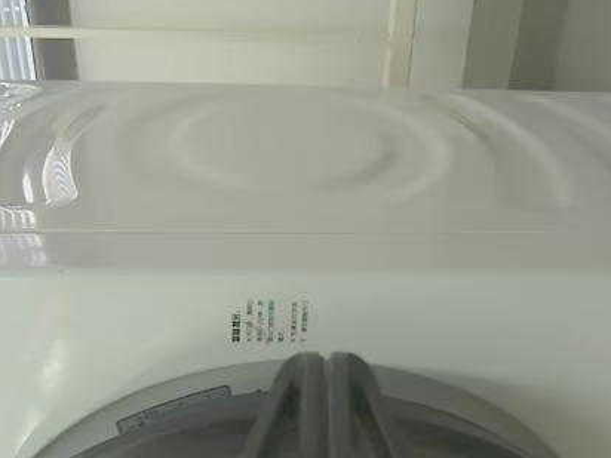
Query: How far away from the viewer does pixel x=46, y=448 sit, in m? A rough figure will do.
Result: About 0.46 meters.
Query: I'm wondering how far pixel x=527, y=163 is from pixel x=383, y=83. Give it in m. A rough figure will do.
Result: About 0.81 meters.
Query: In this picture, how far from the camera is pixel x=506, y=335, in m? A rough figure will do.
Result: About 0.45 meters.
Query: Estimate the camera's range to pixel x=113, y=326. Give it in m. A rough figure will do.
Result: About 0.43 meters.
